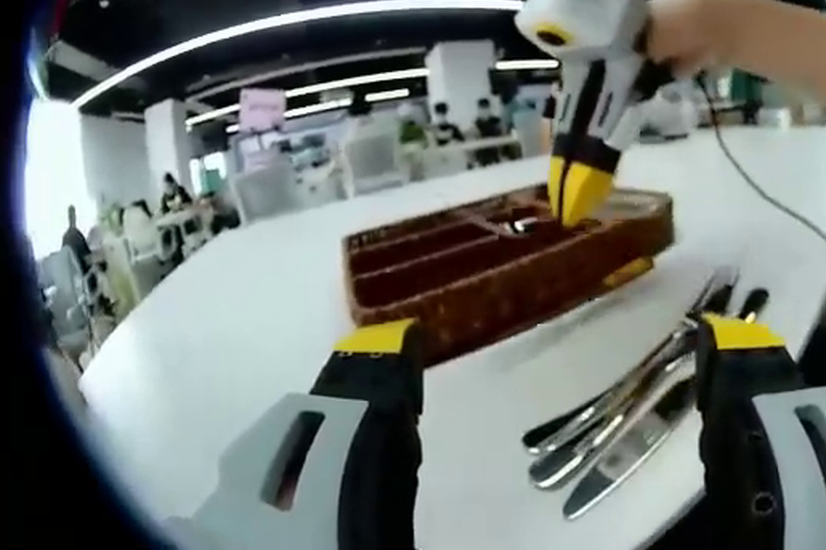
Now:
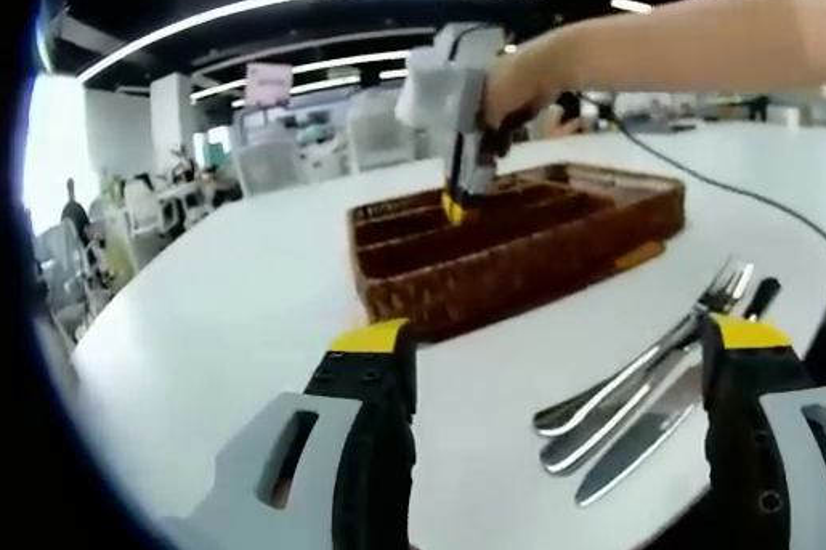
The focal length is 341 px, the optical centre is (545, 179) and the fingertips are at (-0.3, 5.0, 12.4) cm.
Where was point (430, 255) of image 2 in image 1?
[422, 283]
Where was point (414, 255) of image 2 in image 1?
[406, 283]
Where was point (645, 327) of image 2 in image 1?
[633, 344]
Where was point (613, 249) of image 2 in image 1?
[601, 268]
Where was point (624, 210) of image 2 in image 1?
[612, 228]
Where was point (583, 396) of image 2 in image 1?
[571, 414]
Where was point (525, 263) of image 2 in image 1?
[513, 287]
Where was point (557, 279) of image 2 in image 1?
[545, 302]
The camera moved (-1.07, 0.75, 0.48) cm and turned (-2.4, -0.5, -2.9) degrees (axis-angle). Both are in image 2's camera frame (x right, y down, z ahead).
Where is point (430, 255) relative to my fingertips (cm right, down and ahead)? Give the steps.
Match in image 1: (422, 283)
Lens distortion: small
With the camera's turn undone = (422, 283) rotated by (2.4, 0.5, 2.9) degrees = (422, 261)
Parallax in x = 422 - 430 = -8 px, too small to triangulate
Estimated depth: about 29.5 cm
Right of the camera: about -10.5 cm
Down from the camera: about 7.0 cm
Offset = (right, down, depth) - fingertips = (-10.5, 7.0, 29.5) - (-0.3, 5.0, 12.4) = (-10.2, 2.0, 17.1) cm
Between the fingers? no
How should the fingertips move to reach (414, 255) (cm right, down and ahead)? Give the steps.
Match in image 1: (406, 283)
Lens distortion: too large to triangulate
Estimated depth: about 28.6 cm
Right of the camera: about -11.8 cm
Down from the camera: about 6.9 cm
Offset = (right, down, depth) - fingertips = (-11.8, 6.9, 28.6) - (-0.3, 5.0, 12.4) = (-11.5, 1.9, 16.2) cm
Between the fingers? no
